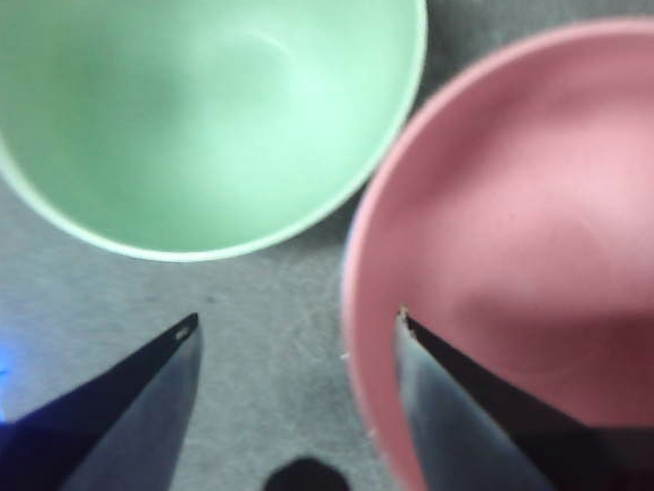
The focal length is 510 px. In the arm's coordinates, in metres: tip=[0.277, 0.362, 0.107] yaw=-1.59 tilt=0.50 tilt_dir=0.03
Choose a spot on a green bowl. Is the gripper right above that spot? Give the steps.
Green bowl: pixel (193, 98)
Where the gripper would land: (302, 314)
Offset right in the picture ≈ -0.050 m
Offset up in the picture ≈ 0.095 m
Picture right, in the arm's axes = (cos(yaw), sin(yaw)) = (cos(-1.59), sin(-1.59)) = (-0.019, -1.000)
Picture up, in the arm's axes = (-sin(yaw), cos(yaw)) = (1.000, -0.019)
Move = offset right × picture right + offset up × picture up = -0.050 × (-0.019, -1.000) + 0.095 × (1.000, -0.019) = (0.096, 0.048) m
Target = tip + move = (0.277, 0.362) + (0.096, 0.048) = (0.373, 0.410) m
Length of the move = √(0.096² + 0.048²) = 0.107 m
Lined up (within 0.02 m)? 0.107 ≥ 0.02, so no
